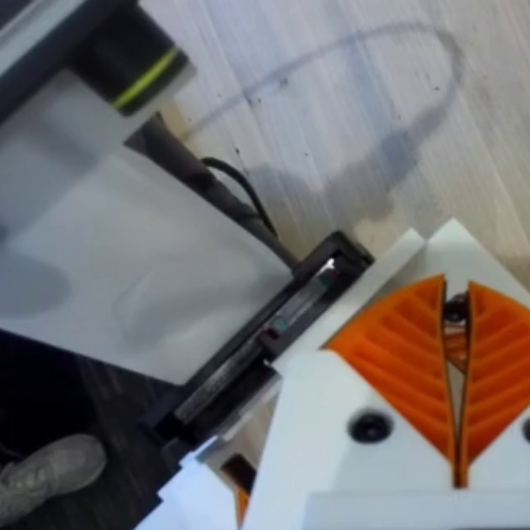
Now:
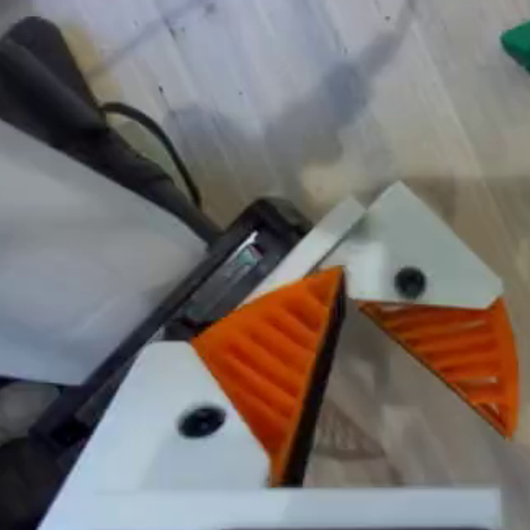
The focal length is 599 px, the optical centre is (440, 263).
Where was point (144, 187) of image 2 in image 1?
[242, 220]
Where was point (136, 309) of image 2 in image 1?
[235, 319]
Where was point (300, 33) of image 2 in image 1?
[360, 103]
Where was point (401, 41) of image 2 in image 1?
[448, 108]
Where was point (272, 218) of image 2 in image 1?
[346, 248]
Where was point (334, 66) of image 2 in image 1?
[389, 131]
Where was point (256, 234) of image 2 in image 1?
[332, 261]
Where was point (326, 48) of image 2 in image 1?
[382, 115]
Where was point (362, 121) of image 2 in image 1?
[412, 178]
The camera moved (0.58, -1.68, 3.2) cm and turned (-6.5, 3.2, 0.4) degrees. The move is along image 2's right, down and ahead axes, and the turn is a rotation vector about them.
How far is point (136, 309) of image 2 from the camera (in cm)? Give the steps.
In image 1: (235, 319)
Lens distortion: small
With the camera's turn undone = (235, 319) rotated by (6.5, -3.2, -0.4) degrees = (198, 253)
Parallax in x = 198 − 136 = 62 px
Pixels from centre = 198 − 440 = -242 px
Depth = (focal length × move right − pixels from centre × move ahead) / parallax = (599 × 0.58 − (-242) × 3.2) / 62 = (347.42 − (-774.4)) / 62 = 1121.82 / 62 = 18.1 cm
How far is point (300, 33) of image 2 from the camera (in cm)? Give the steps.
In image 1: (360, 103)
Lens distortion: small
With the camera's turn undone = (360, 103) rotated by (6.5, -3.2, -0.4) degrees = (320, 26)
Parallax in x = 320 − 300 = 20 px
Pixels from centre = 320 − 440 = -120 px
Depth = (focal length × move right − pixels from centre × move ahead) / parallax = (599 × 0.58 − (-120) × 3.2) / 20 = (347.42 − (-384)) / 20 = 731.42 / 20 = 36.6 cm
